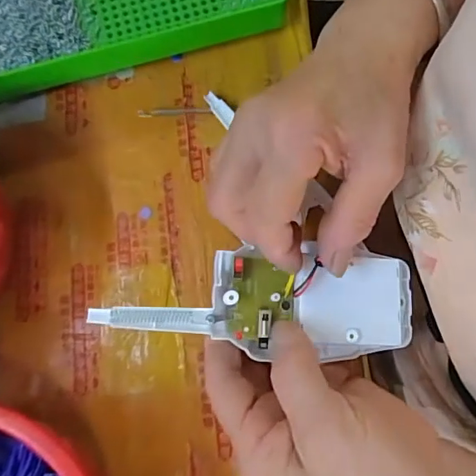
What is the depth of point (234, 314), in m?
0.24
